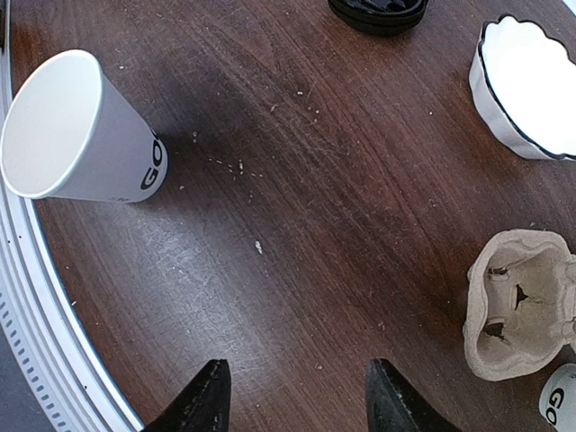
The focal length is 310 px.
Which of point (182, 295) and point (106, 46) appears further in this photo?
point (106, 46)

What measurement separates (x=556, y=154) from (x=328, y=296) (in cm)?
21.0

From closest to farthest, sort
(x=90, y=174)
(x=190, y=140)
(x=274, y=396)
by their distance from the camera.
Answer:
(x=90, y=174) < (x=274, y=396) < (x=190, y=140)

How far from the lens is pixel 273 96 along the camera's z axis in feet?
0.763

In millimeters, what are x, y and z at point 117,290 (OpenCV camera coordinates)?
(-146, 64, 221)

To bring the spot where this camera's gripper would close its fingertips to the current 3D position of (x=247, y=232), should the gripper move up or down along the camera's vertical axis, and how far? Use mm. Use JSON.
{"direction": "up", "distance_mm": 41}

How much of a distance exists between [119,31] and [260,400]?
0.381 meters

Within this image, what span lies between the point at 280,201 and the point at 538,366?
0.775ft

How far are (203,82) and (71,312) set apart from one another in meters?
0.241

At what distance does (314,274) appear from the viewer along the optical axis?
0.215 meters

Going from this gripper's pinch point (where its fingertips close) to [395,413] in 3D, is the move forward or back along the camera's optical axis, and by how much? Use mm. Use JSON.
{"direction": "back", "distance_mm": 25}

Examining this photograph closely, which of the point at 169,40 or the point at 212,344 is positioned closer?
the point at 212,344

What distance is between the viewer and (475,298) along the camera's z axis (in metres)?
0.163

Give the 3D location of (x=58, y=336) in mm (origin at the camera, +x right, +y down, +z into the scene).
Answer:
(-225, 118, 217)

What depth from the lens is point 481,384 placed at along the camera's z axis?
0.643ft

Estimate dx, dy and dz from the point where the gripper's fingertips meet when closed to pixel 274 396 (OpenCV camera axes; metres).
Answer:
(-0.016, 0.085, 0.113)

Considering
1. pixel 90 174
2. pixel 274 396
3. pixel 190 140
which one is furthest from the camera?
pixel 190 140

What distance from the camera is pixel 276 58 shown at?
0.777 ft

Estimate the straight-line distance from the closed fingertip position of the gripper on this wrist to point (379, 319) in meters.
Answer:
0.134

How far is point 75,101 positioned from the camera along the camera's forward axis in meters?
0.126

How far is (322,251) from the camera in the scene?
0.217 meters

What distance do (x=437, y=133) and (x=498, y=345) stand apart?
17.3cm

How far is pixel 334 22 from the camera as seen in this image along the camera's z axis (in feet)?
0.785

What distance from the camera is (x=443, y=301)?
207mm

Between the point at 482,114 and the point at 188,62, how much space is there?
0.261m

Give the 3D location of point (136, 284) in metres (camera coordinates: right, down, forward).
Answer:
(-0.126, 0.057, 0.220)

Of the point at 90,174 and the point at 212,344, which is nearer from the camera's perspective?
the point at 90,174
